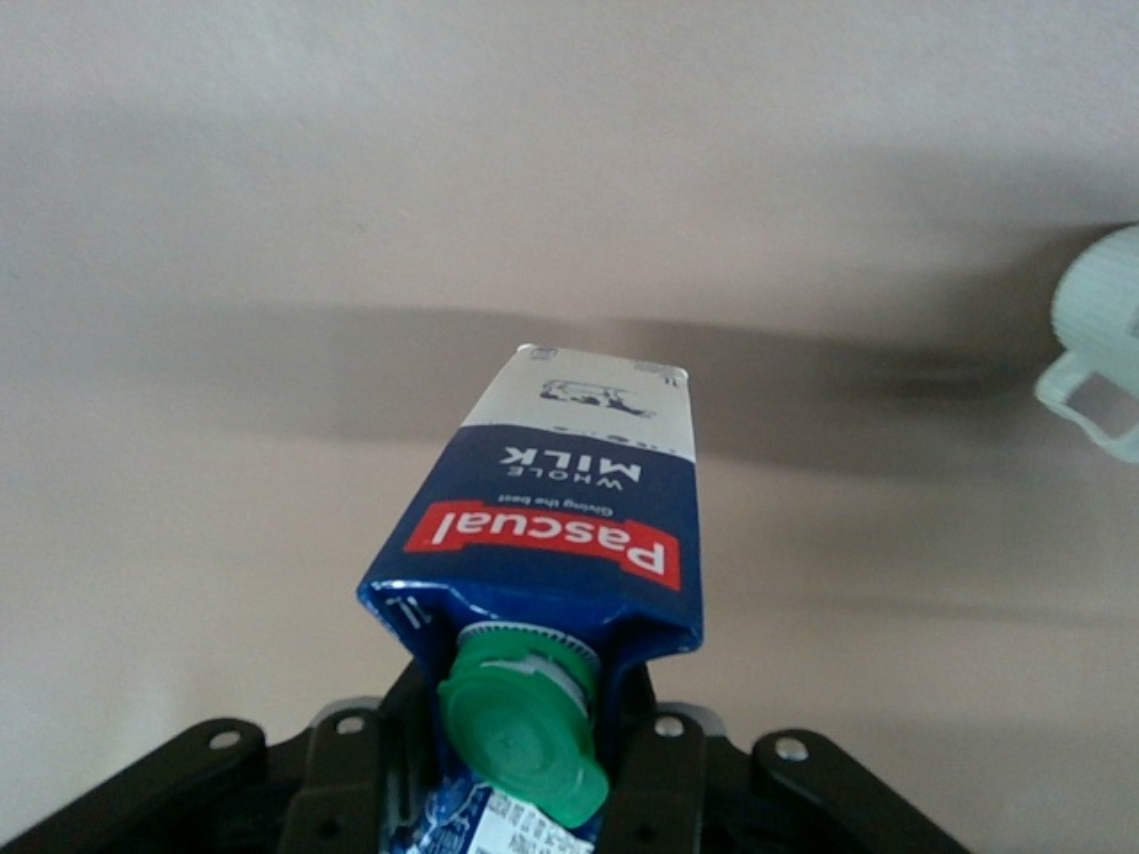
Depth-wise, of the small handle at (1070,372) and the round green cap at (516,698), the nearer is the round green cap.
